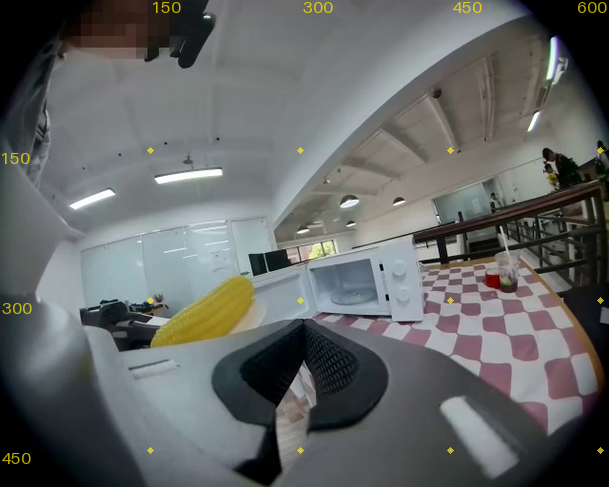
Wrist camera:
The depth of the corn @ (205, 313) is 0.13 metres.
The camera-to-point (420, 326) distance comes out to 0.31 metres.
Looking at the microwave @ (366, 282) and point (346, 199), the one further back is point (346, 199).
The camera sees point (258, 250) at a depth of 3.49 metres.
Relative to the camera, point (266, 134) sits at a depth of 2.59 metres.
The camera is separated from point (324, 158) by 1.71 metres.
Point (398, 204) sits 5.04 metres from the camera.
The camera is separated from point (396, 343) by 0.06 metres.
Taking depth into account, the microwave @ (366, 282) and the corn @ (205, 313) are 0.73 metres apart.
